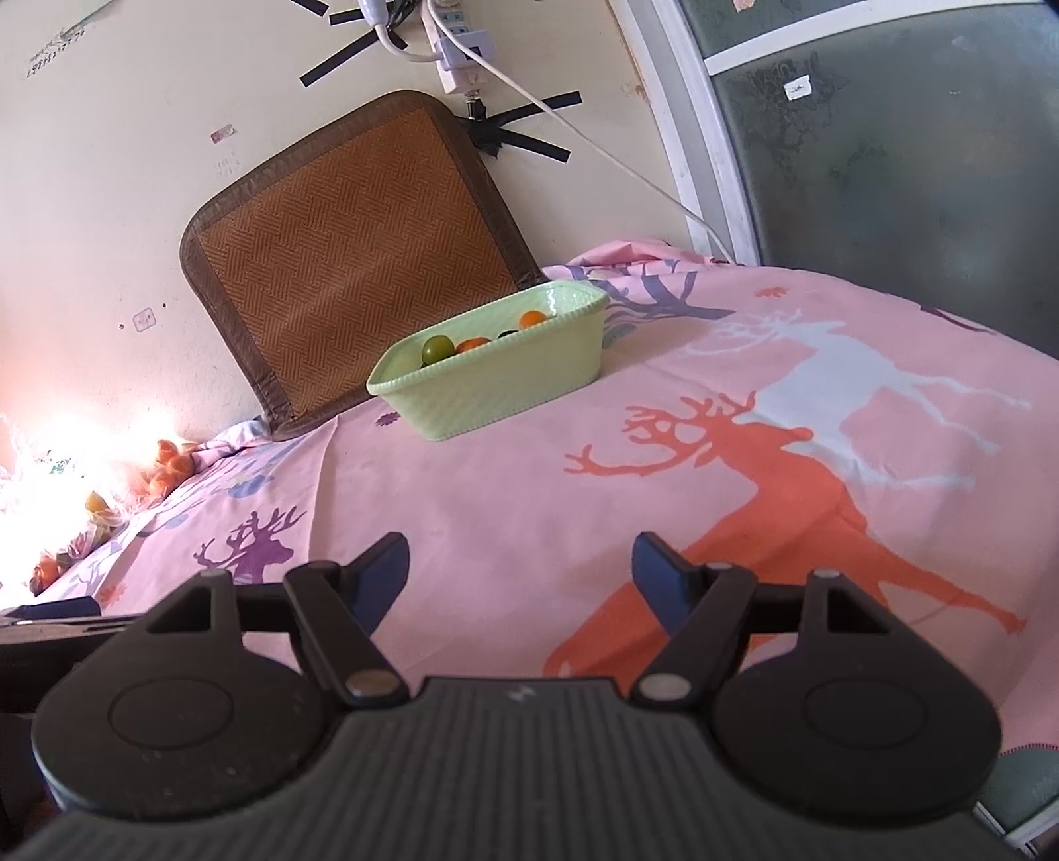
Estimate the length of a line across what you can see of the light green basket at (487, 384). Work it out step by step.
True span ≈ 14.6 cm
Edge pixels: (388, 403), (603, 319)
Apparent span = √((603 − 388)² + (403 − 319)²) = 231 px
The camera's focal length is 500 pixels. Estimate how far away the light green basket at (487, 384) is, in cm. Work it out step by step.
Distance = focal length × true span / apparent span = 500 × 14.6 / 231 = 31.6 cm
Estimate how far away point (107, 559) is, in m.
0.347
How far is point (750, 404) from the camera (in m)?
0.239
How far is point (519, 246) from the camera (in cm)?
58.0
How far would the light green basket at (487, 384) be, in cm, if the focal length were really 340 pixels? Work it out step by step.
Distance = focal length × true span / apparent span = 340 × 14.6 / 231 = 21.5 cm
